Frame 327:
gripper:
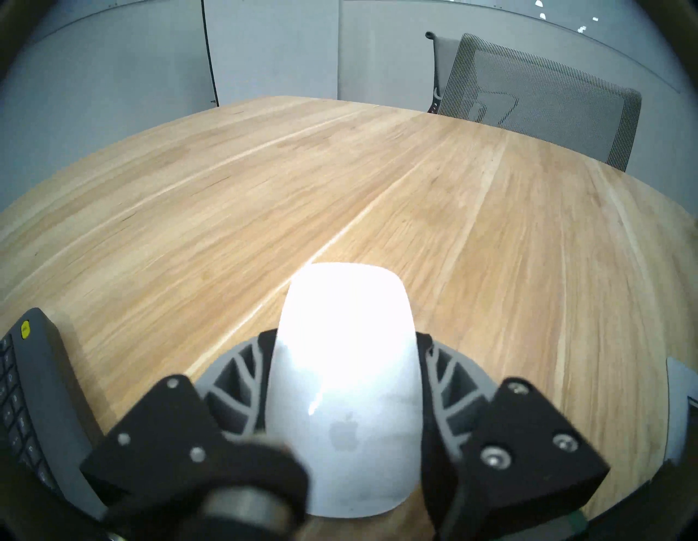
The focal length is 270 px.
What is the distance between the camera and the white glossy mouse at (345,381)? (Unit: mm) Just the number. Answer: 91
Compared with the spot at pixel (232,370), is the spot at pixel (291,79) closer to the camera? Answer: Nope.
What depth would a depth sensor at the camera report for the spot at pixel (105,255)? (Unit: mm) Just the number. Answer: 186
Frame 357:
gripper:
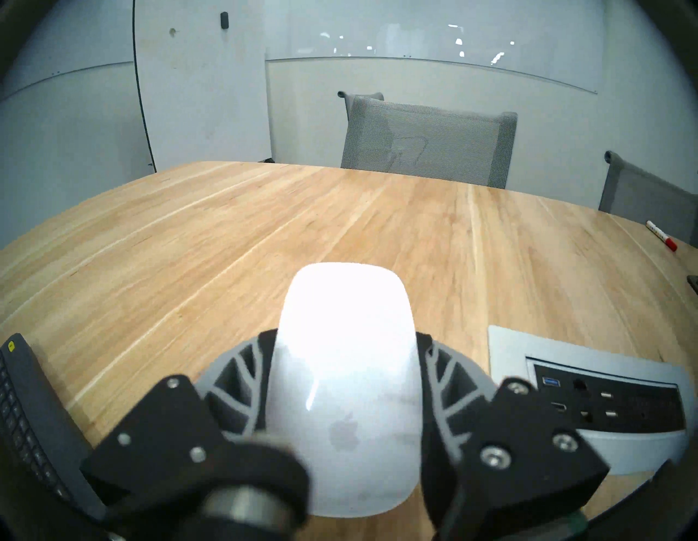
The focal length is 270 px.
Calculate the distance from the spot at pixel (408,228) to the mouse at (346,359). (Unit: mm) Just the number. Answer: 321
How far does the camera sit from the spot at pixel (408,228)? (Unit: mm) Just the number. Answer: 390
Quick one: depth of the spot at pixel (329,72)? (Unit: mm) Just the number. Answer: 2125
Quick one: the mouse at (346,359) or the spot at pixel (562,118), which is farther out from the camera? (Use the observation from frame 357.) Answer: spot at pixel (562,118)
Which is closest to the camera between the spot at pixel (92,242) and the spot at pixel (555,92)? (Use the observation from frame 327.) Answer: spot at pixel (92,242)
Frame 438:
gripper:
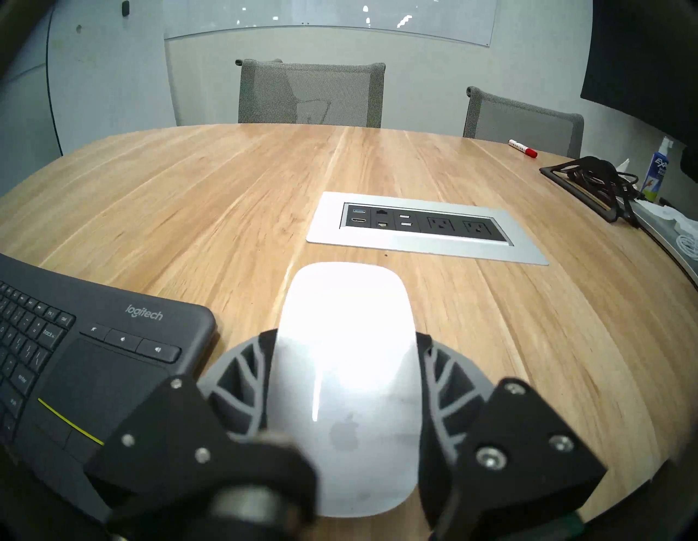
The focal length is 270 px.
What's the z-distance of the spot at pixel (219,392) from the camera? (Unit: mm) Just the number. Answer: 74
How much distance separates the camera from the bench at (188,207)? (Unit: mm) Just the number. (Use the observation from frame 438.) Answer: 299
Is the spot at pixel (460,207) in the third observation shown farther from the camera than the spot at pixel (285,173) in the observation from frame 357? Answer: Nope.
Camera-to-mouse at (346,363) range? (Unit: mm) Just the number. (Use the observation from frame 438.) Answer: 97
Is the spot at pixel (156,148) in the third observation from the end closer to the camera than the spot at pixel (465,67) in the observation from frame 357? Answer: Yep.
